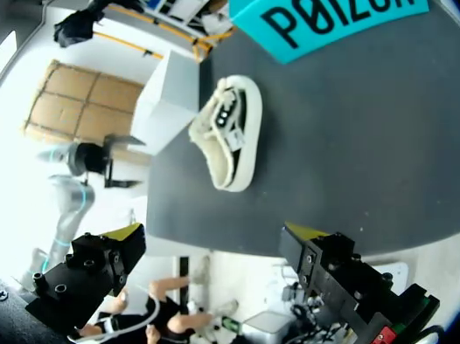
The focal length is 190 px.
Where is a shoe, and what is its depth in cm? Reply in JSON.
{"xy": [231, 134], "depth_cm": 33.0}
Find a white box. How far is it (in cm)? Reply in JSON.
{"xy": [165, 99], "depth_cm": 51.7}
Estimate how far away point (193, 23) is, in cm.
205.1
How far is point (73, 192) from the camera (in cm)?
41.2
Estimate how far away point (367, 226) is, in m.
0.162
